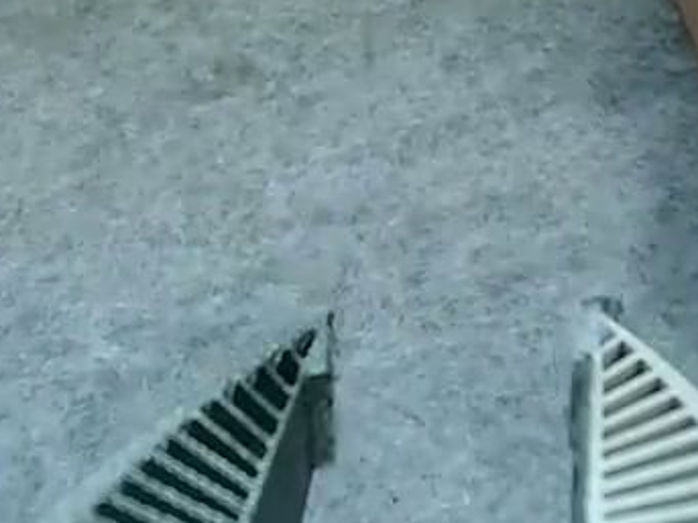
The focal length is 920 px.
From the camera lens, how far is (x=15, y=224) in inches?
10.77

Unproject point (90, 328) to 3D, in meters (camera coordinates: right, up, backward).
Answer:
(-0.068, -0.018, -0.246)

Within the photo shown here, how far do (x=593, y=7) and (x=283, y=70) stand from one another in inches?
3.83

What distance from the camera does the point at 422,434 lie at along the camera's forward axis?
210 mm

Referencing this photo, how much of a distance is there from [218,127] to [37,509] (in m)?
0.120

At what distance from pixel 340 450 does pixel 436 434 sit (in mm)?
22

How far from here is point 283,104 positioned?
0.916 feet

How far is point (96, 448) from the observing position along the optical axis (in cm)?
22.5

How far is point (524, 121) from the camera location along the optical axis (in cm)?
25.6

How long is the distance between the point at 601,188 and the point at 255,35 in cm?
12.8

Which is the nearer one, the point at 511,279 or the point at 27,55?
the point at 511,279

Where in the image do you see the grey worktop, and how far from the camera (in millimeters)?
(117, 90), 299 millimeters

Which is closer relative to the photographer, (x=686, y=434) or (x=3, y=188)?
(x=686, y=434)

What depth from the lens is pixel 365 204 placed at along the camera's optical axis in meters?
0.250

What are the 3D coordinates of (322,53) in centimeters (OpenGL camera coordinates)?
(-0.8, 6.6, -28.9)

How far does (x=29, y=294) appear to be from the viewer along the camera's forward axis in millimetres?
257

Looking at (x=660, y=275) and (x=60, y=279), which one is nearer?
(x=660, y=275)

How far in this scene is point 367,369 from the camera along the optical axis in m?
0.222
